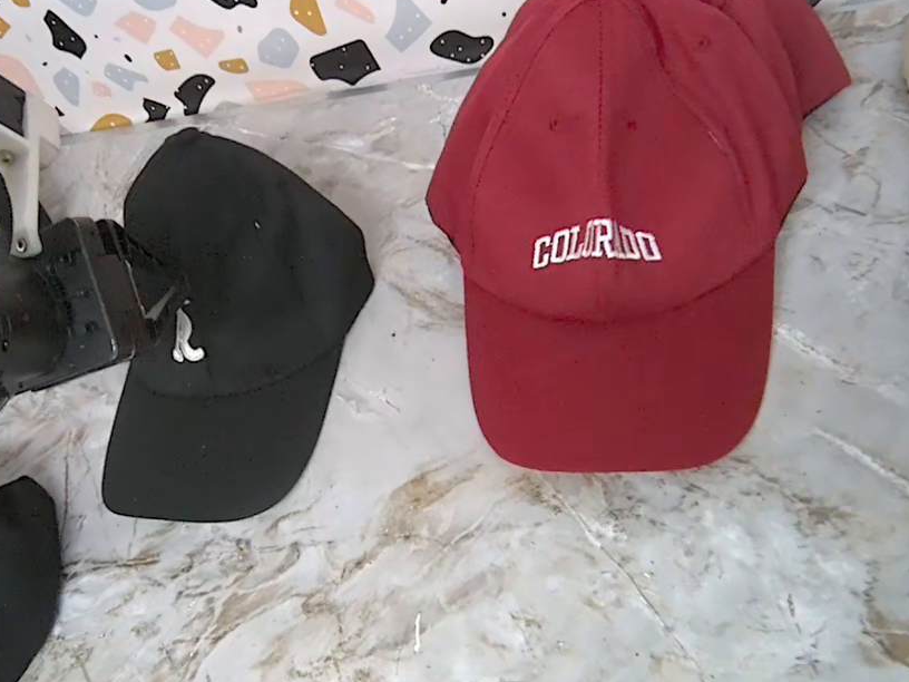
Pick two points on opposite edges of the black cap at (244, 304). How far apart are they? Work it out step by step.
Real span ≈ 22.3 cm
Edges: (227, 521), (257, 152)
Apparent span = √((257 - 227)² + (521 - 152)²) = 370 px
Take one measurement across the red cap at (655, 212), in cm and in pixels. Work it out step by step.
Real span ≈ 18.9 cm
Edges: (442, 153), (773, 245)
Apparent span = √((773 - 442)² + (245 - 153)²) = 344 px
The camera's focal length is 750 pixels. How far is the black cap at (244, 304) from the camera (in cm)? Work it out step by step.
Distance = focal length × real span / apparent span = 750 × 22.3 / 370 = 45.2 cm
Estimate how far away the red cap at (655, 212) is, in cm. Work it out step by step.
Distance = focal length × real span / apparent span = 750 × 18.9 / 344 = 41.2 cm
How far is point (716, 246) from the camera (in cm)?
38.1
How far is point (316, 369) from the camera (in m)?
0.483
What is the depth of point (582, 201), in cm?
38.8
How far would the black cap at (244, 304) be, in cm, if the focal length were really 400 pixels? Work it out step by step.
Distance = focal length × real span / apparent span = 400 × 22.3 / 370 = 24.1 cm
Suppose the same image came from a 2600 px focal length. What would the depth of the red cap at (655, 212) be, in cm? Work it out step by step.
Distance = focal length × real span / apparent span = 2600 × 18.9 / 344 = 142.8 cm
